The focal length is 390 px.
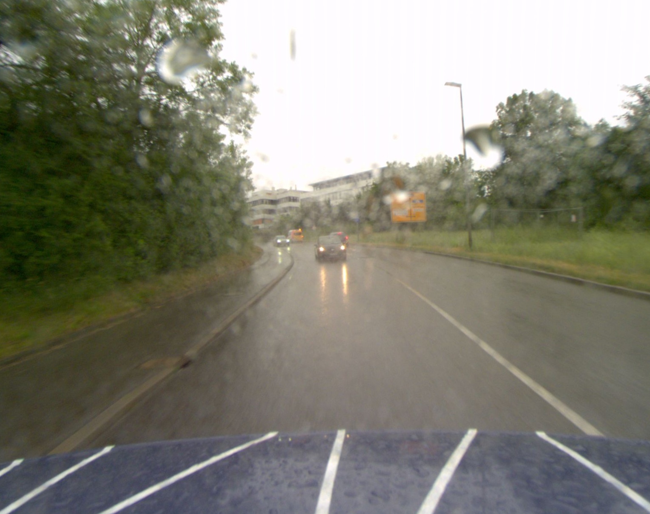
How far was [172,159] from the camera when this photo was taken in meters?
12.4

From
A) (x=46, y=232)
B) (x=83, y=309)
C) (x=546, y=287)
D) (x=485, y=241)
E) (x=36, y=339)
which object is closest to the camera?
(x=36, y=339)

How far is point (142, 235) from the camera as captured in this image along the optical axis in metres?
10.5

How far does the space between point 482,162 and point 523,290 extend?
34.3 meters

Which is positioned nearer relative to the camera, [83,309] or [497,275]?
[83,309]

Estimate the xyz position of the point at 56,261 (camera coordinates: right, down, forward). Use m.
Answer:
(-5.55, 0.08, 8.37)

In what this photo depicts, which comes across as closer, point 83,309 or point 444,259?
point 83,309

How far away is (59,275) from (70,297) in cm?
116

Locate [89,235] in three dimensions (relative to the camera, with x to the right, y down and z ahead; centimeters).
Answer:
(-485, -48, 828)

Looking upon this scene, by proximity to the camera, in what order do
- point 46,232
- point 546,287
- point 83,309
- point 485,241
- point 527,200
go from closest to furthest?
point 83,309 → point 46,232 → point 546,287 → point 485,241 → point 527,200

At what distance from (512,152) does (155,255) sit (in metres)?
36.0

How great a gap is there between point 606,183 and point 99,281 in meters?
30.6

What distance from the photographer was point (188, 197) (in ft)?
44.6

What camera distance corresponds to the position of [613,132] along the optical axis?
25121 millimetres

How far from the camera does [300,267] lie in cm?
2020

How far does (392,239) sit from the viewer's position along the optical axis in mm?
35244

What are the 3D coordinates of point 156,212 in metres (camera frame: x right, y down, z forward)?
(-4.86, -1.32, 11.53)

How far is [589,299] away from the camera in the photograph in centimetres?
784

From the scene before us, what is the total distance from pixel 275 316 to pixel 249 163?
75.1 feet

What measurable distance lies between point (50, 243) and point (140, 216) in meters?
2.56

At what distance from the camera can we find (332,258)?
884 inches

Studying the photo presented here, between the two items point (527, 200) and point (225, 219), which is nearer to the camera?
point (225, 219)

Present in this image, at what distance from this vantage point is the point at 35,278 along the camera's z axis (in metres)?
8.42
